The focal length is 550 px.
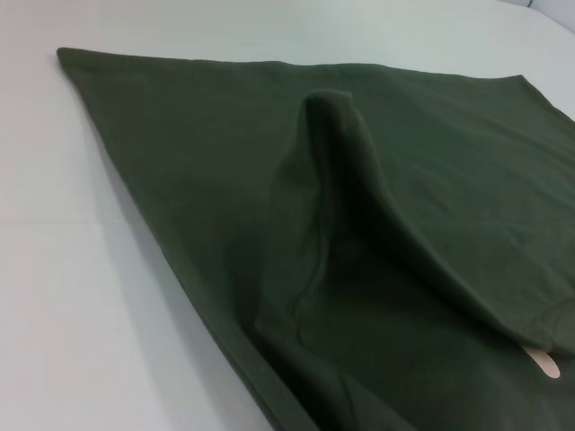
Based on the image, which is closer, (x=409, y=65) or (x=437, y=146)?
(x=437, y=146)

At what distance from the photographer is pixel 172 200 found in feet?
1.019

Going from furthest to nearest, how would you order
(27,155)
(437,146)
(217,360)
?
(437,146) → (27,155) → (217,360)

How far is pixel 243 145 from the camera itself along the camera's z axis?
0.376 metres

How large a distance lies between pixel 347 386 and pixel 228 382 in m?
0.052

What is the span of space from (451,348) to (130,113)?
248mm

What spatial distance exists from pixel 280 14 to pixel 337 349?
0.449 m

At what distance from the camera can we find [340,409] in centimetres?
23.2

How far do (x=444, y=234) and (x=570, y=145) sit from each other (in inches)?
10.15

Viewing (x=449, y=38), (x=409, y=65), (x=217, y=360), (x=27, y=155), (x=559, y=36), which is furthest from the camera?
(x=559, y=36)

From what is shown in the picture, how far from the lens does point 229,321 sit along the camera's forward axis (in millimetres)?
254

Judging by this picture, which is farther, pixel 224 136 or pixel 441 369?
pixel 224 136

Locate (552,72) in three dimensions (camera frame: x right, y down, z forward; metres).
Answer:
(0.349, -0.188, 0.711)

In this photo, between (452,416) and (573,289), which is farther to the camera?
(573,289)

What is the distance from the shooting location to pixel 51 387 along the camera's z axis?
0.211 metres

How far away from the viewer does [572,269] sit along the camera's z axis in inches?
14.45

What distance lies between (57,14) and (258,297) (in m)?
0.325

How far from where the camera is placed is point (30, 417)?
200mm

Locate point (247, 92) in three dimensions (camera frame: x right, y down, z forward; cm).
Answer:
(-2.7, -10.1, 43.8)

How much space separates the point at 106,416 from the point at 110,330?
4.0 cm

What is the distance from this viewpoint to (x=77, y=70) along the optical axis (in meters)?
0.392

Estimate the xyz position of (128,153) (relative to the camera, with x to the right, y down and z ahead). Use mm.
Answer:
(-93, -39, 334)

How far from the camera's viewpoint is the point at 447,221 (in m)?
0.374
